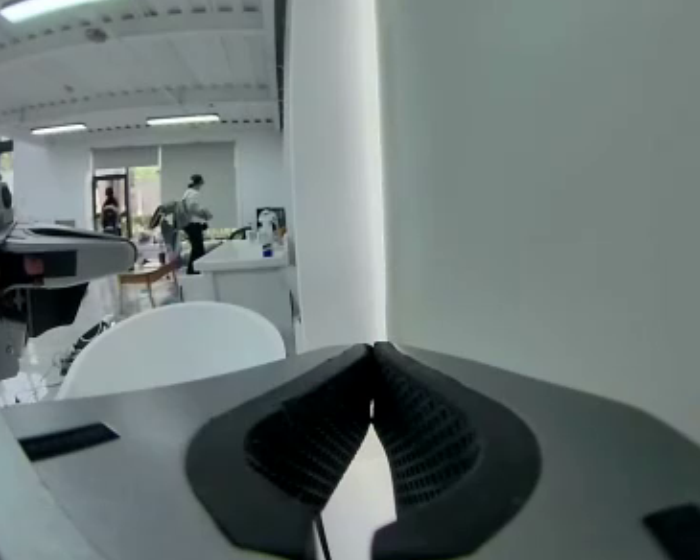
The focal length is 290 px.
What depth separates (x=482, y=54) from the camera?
219 mm

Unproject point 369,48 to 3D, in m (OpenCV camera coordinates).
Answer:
(0.037, -0.494, 0.496)

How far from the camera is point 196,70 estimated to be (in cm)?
310.5

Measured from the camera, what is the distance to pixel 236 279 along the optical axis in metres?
1.730

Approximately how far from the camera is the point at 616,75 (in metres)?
0.109

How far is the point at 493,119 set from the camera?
9.24 inches

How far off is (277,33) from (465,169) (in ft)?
10.378

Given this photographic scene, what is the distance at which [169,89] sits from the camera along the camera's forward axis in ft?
11.645

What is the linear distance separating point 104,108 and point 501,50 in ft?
19.394

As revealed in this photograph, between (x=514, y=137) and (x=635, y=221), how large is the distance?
0.427 ft

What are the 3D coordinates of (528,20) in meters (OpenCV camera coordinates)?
(0.152, -0.208, 0.152)

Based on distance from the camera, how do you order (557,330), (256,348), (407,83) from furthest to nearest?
(256,348) → (407,83) → (557,330)

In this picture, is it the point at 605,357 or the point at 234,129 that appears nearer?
the point at 605,357

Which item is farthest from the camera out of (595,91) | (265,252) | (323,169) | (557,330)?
(265,252)

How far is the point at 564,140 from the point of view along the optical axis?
167 millimetres

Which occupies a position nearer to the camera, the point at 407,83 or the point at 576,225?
the point at 576,225

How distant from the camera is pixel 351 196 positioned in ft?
1.919

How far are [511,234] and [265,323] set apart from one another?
1.041 meters

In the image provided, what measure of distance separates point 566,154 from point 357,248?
0.472 m

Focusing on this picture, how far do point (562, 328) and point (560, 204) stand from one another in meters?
0.102

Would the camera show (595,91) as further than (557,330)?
No

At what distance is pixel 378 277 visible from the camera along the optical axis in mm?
644

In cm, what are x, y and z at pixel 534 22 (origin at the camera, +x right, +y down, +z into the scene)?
(15.3, -20.1, 14.8)
